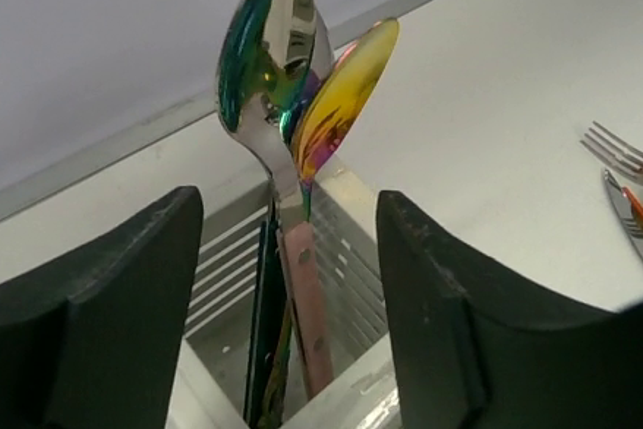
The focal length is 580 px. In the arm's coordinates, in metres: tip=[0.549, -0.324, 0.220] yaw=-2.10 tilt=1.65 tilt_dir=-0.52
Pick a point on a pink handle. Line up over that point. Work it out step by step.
Pink handle: pixel (296, 245)
Where the gripper would land: (276, 377)
Offset right in the image: about 0.006 m
Offset up in the image: about 0.028 m
Image right, in the arm's axes = (cos(yaw), sin(yaw)) = (cos(-2.10), sin(-2.10)) = (-0.505, -0.863)
Image up, in the arm's axes = (-sin(yaw), cos(yaw)) = (0.863, -0.505)
Move = offset right * image right + offset up * image up = 0.006 * (-0.505, -0.863) + 0.028 * (0.863, -0.505) = (0.021, -0.019) m
Goal = tip + move = (0.549, -0.324) + (0.021, -0.019) = (0.570, -0.343) m
Distance to move = sqrt(0.021^2 + (-0.019)^2) = 0.028 m
Lined up already (within 0.02 m)? 0.028 >= 0.02, so no
